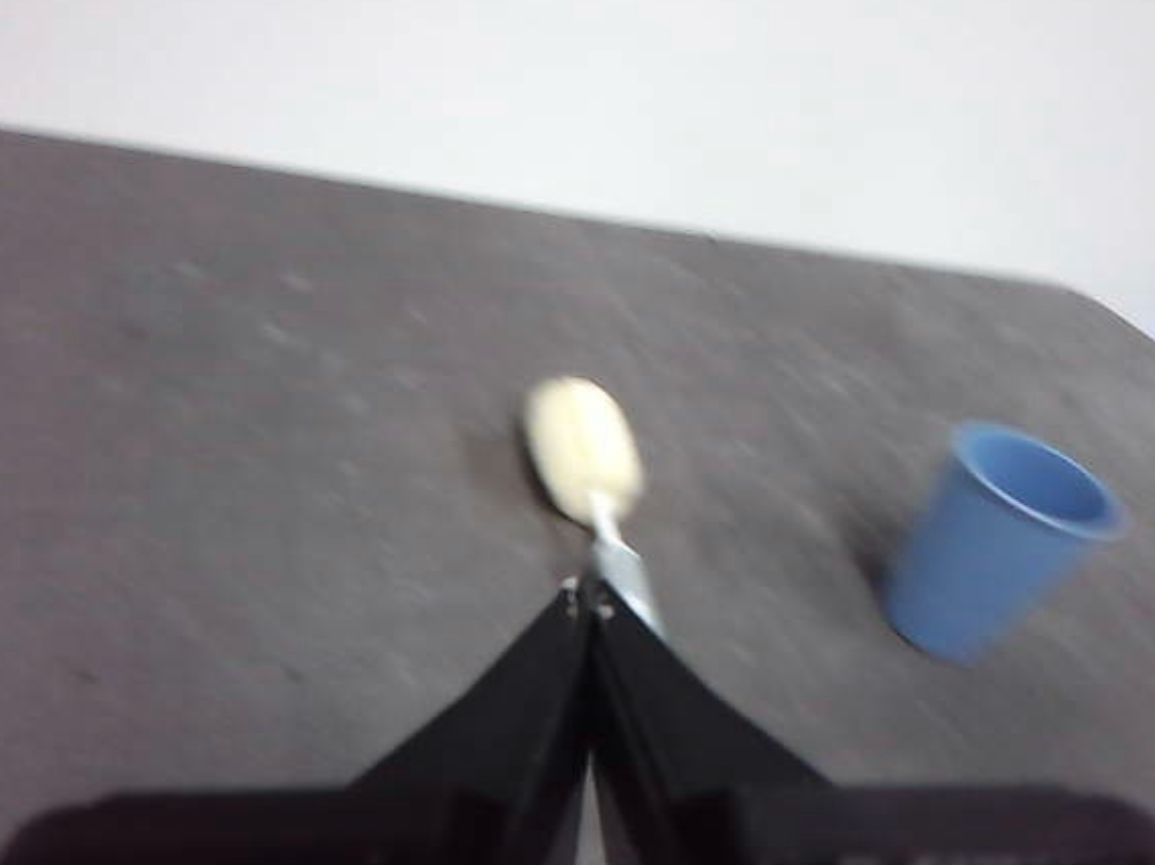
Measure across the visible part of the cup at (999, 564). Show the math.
True span ~ 12.4 cm
Opposite edges: (955, 660), (1053, 449)
Span in the image = sqrt((1053 - 955)**2 + (660 - 449)**2) = 233 px
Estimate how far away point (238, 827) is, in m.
0.06
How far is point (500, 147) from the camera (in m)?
0.81
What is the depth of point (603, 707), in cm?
10.6
